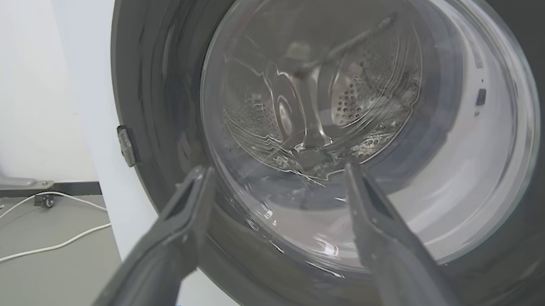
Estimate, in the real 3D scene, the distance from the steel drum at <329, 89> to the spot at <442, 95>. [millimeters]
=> approximately 147 mm
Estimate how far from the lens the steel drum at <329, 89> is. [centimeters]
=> approximately 45 cm
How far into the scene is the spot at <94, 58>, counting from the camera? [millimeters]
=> approximately 378 mm
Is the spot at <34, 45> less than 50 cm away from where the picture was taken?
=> no
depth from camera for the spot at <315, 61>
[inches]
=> approximately 17 in
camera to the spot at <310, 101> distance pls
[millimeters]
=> approximately 453 mm
